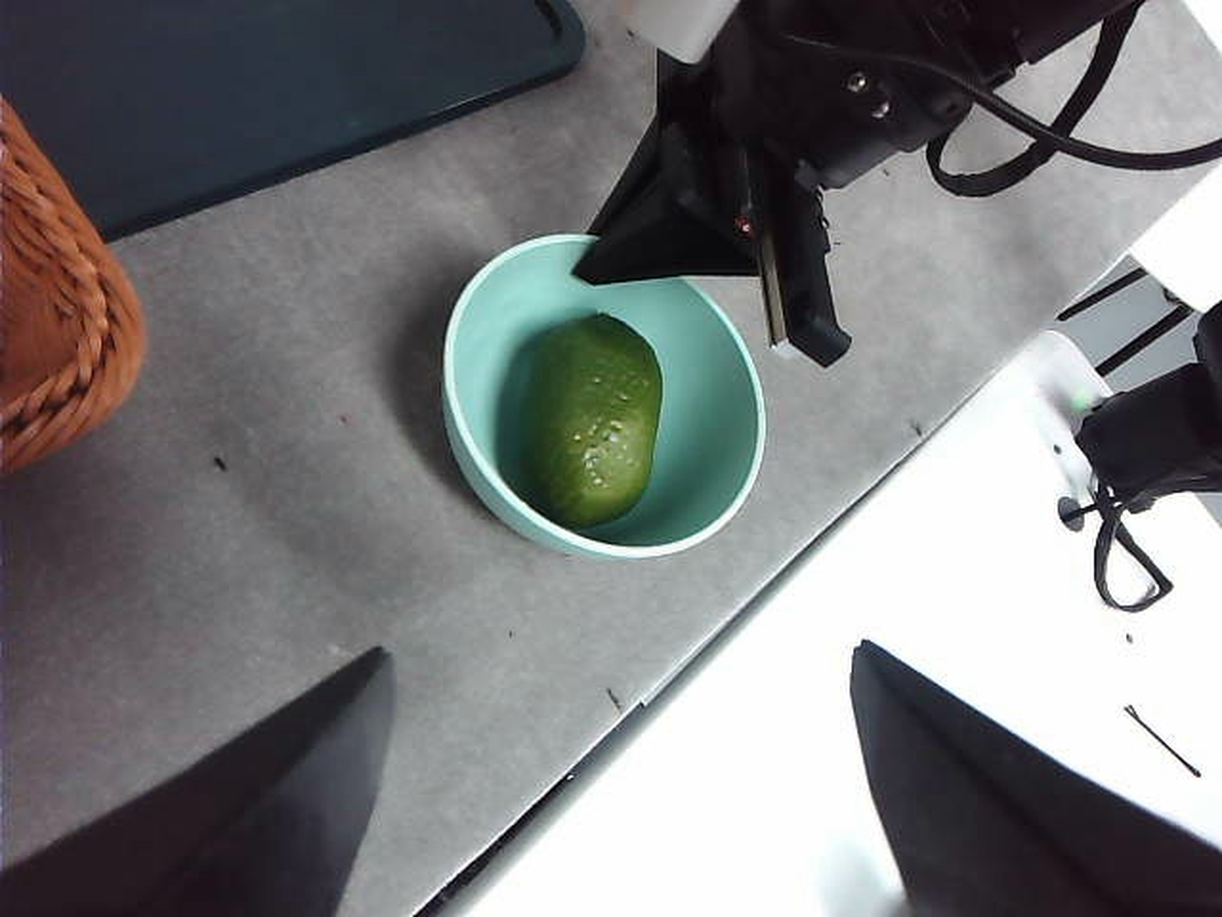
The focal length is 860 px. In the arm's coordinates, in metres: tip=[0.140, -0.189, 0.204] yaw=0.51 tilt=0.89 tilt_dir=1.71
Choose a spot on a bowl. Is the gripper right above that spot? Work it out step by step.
Bowl: pixel (711, 383)
Spot straight below the gripper: (391, 789)
Gap right in the image ≈ 0.100 m
Gap up in the image ≈ 0.149 m
Image right, in the arm's axes = (cos(yaw), sin(yaw)) = (cos(0.51), sin(0.51)) = (0.873, 0.488)
Image up, in the arm's axes = (-sin(yaw), cos(yaw)) = (-0.488, 0.873)
Move = gap right · image right + gap up · image up = 0.100 · (0.873, 0.488) + 0.149 · (-0.488, 0.873) = (0.015, 0.179) m
Goal = tip + move = (0.140, -0.189) + (0.015, 0.179) = (0.155, -0.010) m
Length of the move = √(0.015² + 0.179²) = 0.180 m
Lined up (within 0.02 m)? 0.180 ≥ 0.02, so no
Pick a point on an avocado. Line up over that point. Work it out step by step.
Avocado: pixel (594, 419)
Spot straight below the gripper: (391, 789)
Gap right in the image ≈ 0.048 m
Gap up in the image ≈ 0.118 m
Image right, in the arm's axes = (cos(yaw), sin(yaw)) = (cos(0.51), sin(0.51)) = (0.873, 0.488)
Image up, in the arm's axes = (-sin(yaw), cos(yaw)) = (-0.488, 0.873)
Move = gap right · image right + gap up · image up = 0.048 · (0.873, 0.488) + 0.118 · (-0.488, 0.873) = (-0.016, 0.126) m
Goal = tip + move = (0.140, -0.189) + (-0.016, 0.126) = (0.124, -0.063) m
Length of the move = √((-0.016)² + 0.126²) = 0.127 m
Lined up already (within 0.02 m)? 0.127 ≥ 0.02, so no
